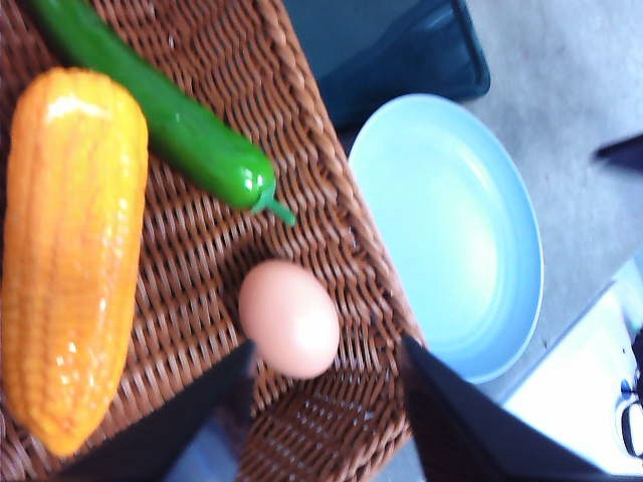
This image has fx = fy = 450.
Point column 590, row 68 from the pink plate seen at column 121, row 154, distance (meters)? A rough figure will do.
Pink plate not found.
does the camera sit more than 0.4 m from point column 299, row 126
No.
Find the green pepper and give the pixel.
column 171, row 126
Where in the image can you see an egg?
column 289, row 318
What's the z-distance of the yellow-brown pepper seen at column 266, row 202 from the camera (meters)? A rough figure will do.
Can't see any yellow-brown pepper.
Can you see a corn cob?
Yes.
